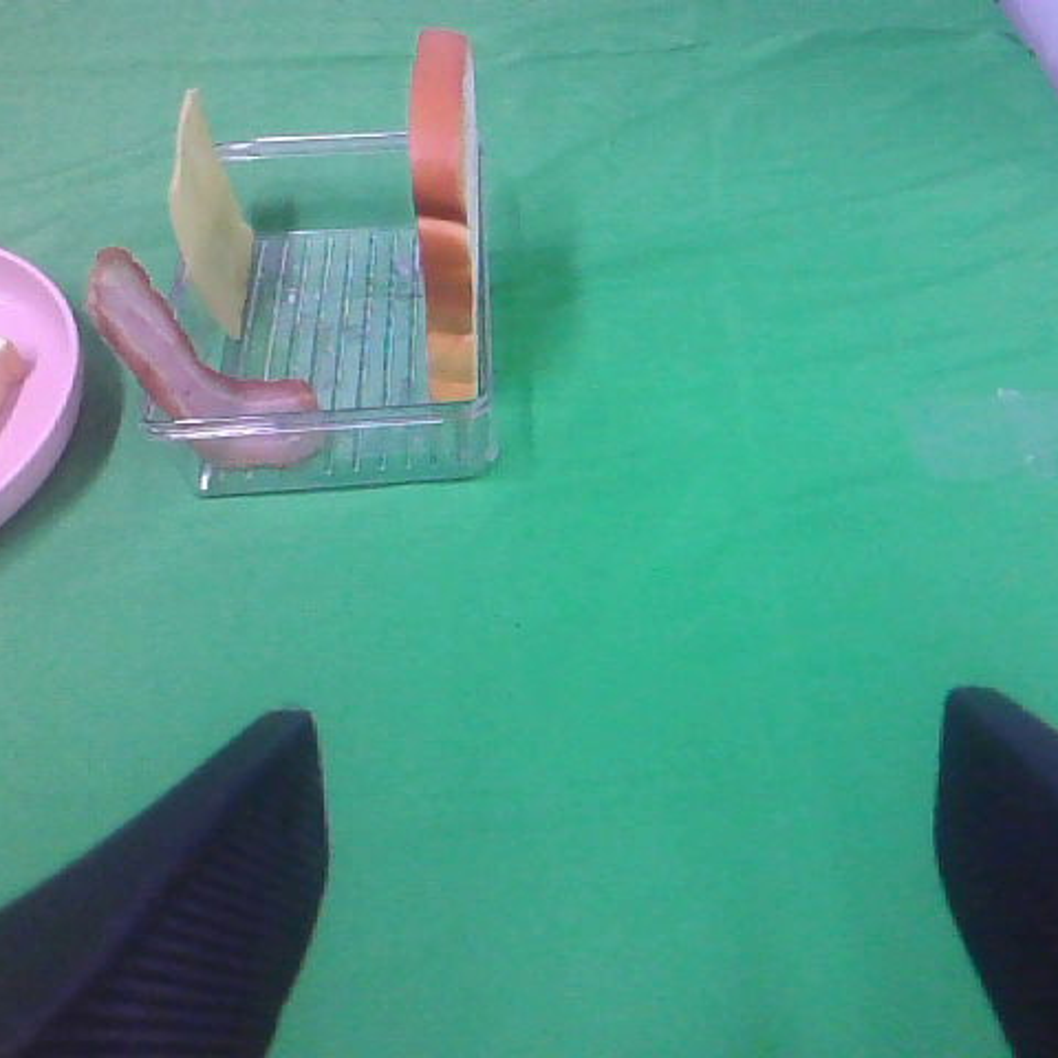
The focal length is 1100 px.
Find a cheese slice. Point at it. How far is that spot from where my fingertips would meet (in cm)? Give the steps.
Where the fingertips would meet: pixel (619, 776), depth ≈ 12.0 cm
Cheese slice: pixel (212, 230), depth ≈ 50.5 cm
Forward = object depth - fingertip depth = 50.5 - 12.0 = 38.5 cm
Right of the fingertips ≈ -18.5 cm
Down from the fingertips ≈ -14.9 cm
Distance = sqrt(forward^2 + right^2 + down^2) = sqrt(38.5^2 + (-18.5)^2 + (-14.9)^2) = 45.2 cm
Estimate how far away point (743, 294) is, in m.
0.539
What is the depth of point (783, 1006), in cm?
33.2
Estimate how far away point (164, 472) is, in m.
0.463
